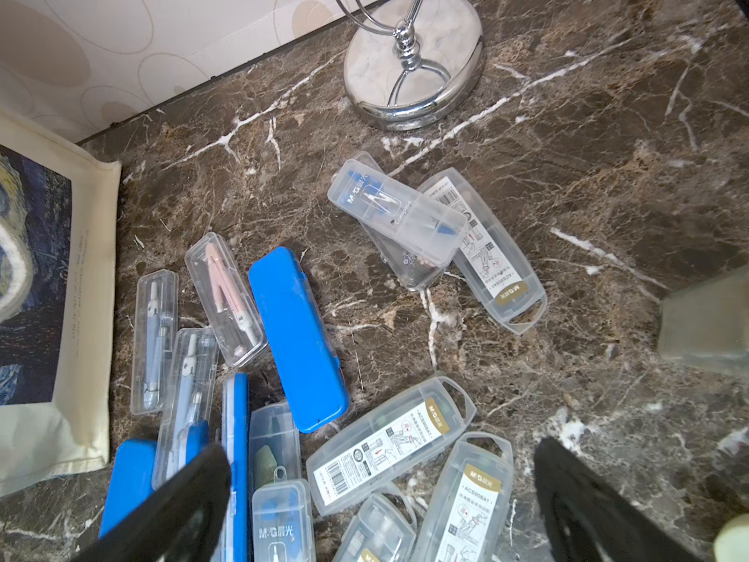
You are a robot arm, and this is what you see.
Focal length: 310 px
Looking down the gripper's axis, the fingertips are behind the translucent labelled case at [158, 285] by 0.245 meters.
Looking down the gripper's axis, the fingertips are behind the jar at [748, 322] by 0.056 meters.
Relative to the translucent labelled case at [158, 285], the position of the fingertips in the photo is lower.
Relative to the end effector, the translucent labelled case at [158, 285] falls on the left.
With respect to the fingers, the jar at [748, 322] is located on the right.
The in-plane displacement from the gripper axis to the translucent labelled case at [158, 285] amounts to 0.249 meters left and 0.075 meters down.
